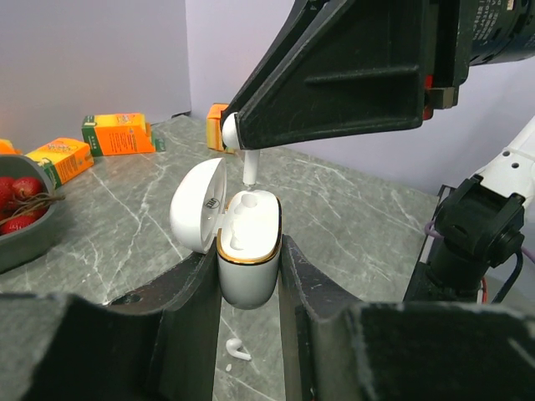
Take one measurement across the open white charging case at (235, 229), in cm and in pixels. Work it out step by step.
True size ≈ 5.1 cm
Opposite edges: (188, 171), (276, 279)
Apparent size = sqrt((276 - 188)^2 + (279 - 171)^2) = 139 px
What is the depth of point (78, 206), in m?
0.553
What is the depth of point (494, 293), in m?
0.454
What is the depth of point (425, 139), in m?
0.662
